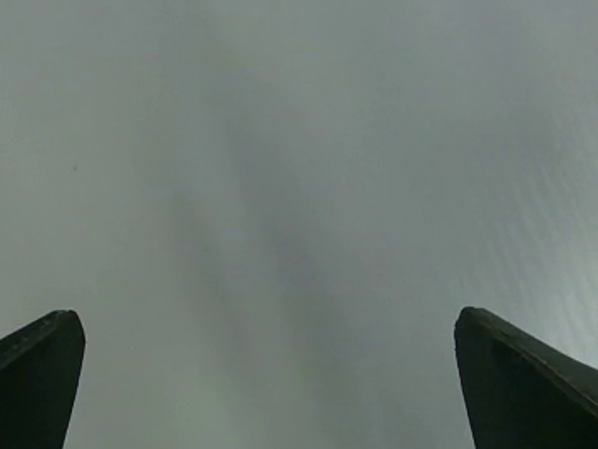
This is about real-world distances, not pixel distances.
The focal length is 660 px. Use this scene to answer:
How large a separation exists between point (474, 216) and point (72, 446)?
0.712 feet

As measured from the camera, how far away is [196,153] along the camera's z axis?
0.284 m

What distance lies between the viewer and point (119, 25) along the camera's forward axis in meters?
0.291

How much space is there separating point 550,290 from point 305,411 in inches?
4.33

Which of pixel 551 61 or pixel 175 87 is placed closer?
pixel 551 61

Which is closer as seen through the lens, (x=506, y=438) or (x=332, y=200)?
(x=506, y=438)

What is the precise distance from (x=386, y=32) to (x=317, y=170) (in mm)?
60

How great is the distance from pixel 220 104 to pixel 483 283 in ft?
0.428

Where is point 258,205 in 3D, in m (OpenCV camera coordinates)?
(-0.017, -0.008, 0.278)

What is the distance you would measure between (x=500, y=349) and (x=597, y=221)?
0.473ft

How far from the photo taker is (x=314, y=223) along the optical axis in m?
0.272

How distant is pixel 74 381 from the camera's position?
0.141 m

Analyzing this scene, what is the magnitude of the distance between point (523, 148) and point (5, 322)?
0.252 meters

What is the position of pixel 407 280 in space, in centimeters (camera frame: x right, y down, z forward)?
(4.3, 2.2, 26.3)

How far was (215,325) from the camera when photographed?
286 mm

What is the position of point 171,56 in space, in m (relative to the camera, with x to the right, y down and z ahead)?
(-0.056, -0.073, 0.285)

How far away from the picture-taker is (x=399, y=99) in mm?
260

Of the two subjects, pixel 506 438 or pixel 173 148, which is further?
pixel 173 148

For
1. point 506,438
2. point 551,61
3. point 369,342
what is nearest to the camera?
point 506,438

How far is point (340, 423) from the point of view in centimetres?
27.3

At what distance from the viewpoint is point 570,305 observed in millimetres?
248

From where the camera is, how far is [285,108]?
0.272m

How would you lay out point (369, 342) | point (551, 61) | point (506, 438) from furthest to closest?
point (369, 342) → point (551, 61) → point (506, 438)
